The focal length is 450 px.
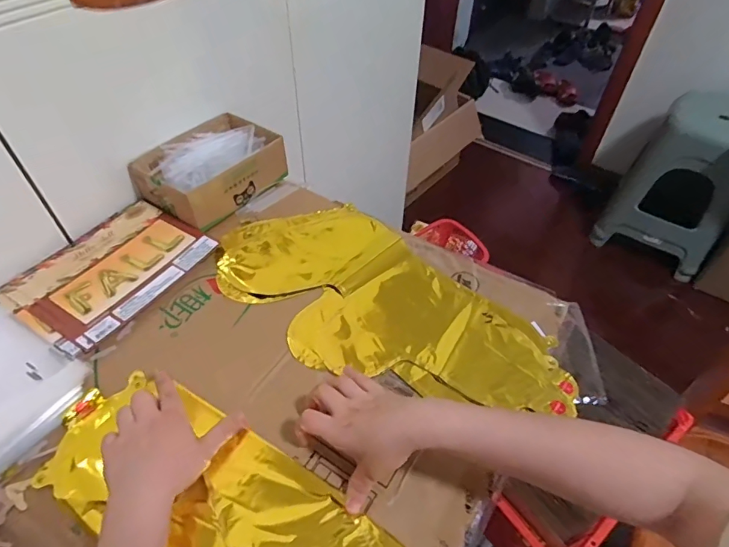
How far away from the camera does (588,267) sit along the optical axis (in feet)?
6.263

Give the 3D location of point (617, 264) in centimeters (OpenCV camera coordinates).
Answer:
(101.1, -3.7, 177.8)

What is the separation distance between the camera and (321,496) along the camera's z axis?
41.0cm

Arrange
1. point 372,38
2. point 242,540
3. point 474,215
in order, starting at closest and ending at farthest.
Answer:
point 242,540, point 372,38, point 474,215

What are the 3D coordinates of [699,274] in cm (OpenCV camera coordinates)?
(122.6, 0.3, 162.9)

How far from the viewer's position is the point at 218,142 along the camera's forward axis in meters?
0.664

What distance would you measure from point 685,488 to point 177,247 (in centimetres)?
58.5

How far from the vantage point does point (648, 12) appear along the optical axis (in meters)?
1.510

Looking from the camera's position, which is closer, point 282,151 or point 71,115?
point 71,115

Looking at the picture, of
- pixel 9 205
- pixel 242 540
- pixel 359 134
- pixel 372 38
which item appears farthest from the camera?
pixel 359 134

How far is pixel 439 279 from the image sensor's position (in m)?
0.579

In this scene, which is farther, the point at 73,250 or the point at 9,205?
the point at 73,250

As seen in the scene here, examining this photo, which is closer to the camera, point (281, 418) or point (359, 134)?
point (281, 418)

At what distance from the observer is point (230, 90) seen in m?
0.722

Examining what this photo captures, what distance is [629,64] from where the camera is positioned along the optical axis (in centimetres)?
168.3

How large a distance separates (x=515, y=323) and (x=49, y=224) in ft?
1.971

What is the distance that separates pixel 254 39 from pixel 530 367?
2.105 ft

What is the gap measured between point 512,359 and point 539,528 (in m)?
0.303

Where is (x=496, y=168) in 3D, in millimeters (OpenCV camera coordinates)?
(589, -469, 1998)

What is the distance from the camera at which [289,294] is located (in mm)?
563

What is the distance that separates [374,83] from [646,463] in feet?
3.965

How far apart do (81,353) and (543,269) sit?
1.930 metres

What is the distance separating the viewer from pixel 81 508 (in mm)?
399
